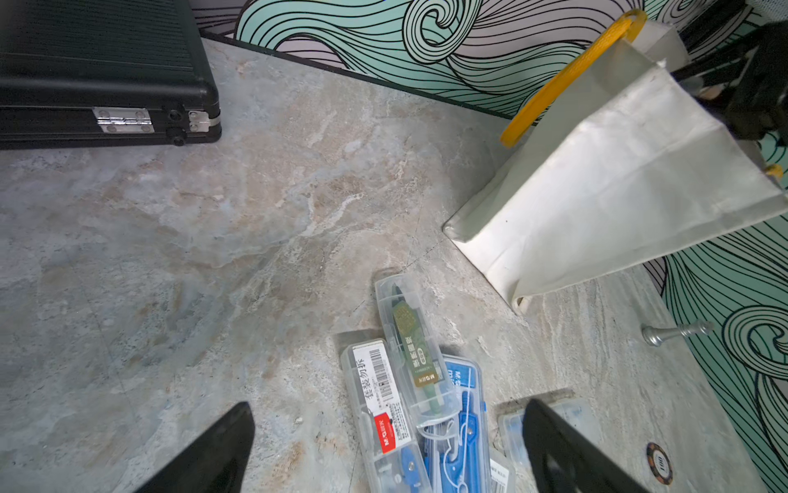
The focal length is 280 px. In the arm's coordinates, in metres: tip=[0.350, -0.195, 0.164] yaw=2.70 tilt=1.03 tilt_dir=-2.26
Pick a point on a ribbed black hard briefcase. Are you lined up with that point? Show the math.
Ribbed black hard briefcase: at (108, 79)
Going straight down, the gripper lands at: (313, 413)
Offset right in the picture ~ -0.188 m
Offset up in the picture ~ 0.202 m
Picture right, in the arm's axes = (cos(yaw), sin(yaw)) = (cos(2.70), sin(2.70)) = (-0.904, 0.427)
Picture up, in the arm's axes = (-sin(yaw), cos(yaw)) = (-0.427, -0.904)
Move = offset right * picture right + offset up * picture up = -0.188 * (-0.904, 0.427) + 0.202 * (-0.427, -0.904) = (0.084, -0.263) m
New position = tip + move = (0.350, -0.195) + (0.084, -0.263) = (0.434, -0.458) m
Distance to move = sqrt(0.084**2 + (-0.263)**2) = 0.276 m
Lined up (within 0.02 m)? 0.276 >= 0.02, so no
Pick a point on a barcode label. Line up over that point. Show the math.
Barcode label: at (381, 375)
Going straight down, the gripper lands at: (313, 413)
Offset right in the picture ~ 0.052 m
Offset up in the picture ~ 0.027 m
Picture right, in the arm's axes = (cos(yaw), sin(yaw)) = (cos(2.70), sin(2.70)) = (-0.904, 0.427)
Picture up, in the arm's axes = (-sin(yaw), cos(yaw)) = (-0.427, -0.904)
Move = offset right * picture right + offset up * picture up = 0.052 * (-0.904, 0.427) + 0.027 * (-0.427, -0.904) = (-0.059, -0.002) m
New position = tip + move = (0.350, -0.195) + (-0.059, -0.002) = (0.291, -0.197) m
Distance to move = sqrt((-0.059)**2 + (-0.002)**2) = 0.059 m
Already lined up (within 0.02 m)? 0.059 >= 0.02, so no
